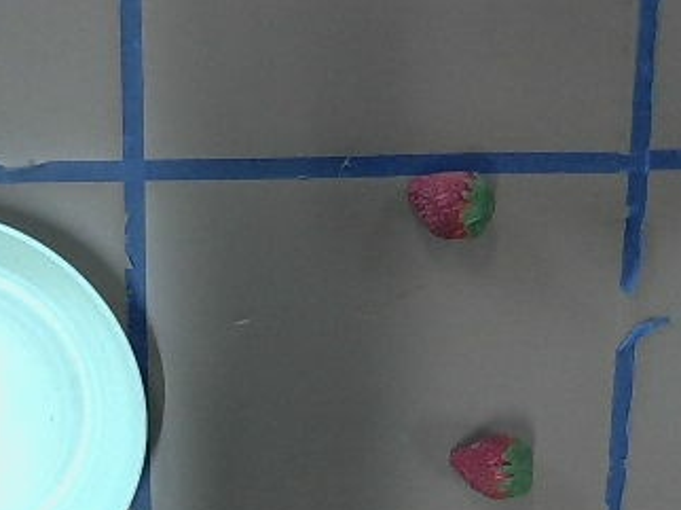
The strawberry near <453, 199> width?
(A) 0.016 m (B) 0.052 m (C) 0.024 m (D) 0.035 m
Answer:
D
